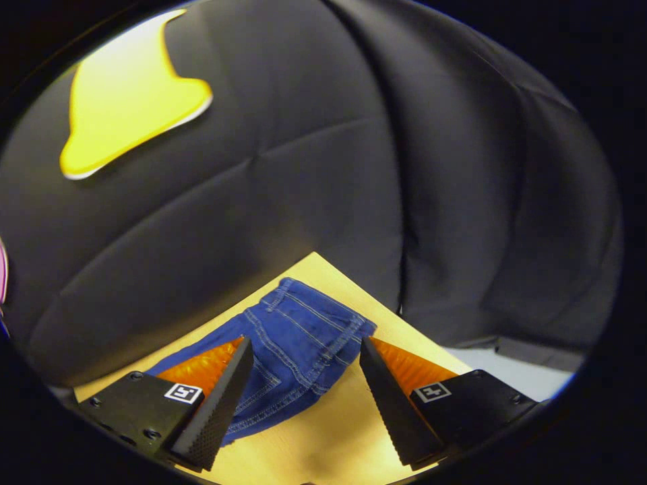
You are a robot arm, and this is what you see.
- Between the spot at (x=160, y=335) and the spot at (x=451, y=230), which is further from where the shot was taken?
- The spot at (x=451, y=230).
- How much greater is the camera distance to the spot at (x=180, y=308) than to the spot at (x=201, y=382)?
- 7.6 inches.
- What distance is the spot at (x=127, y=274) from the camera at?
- 7.7 inches.
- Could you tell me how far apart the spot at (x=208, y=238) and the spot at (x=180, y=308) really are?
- 5.7 inches.
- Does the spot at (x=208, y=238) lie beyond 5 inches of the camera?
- Yes.
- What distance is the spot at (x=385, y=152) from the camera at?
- 13.8 inches.
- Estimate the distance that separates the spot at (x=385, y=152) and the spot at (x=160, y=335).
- 21.6 inches.
